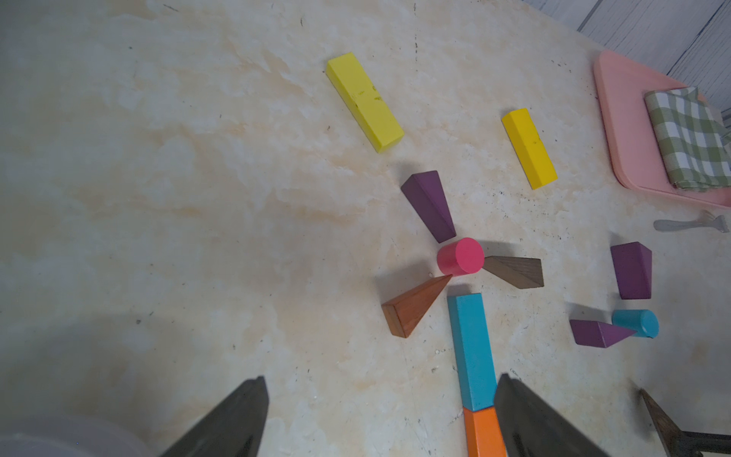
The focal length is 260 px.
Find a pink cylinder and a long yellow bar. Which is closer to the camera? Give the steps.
Pink cylinder: pixel (460, 258), depth ≈ 21.9 cm
Long yellow bar: pixel (519, 124), depth ≈ 29.8 cm
Depths: 21.9 < 29.8
Closer to the camera: pink cylinder
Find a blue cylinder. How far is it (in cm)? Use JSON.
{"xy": [638, 319], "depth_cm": 28.1}
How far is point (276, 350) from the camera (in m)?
0.186
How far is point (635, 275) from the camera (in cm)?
30.6
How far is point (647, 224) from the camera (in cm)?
36.9
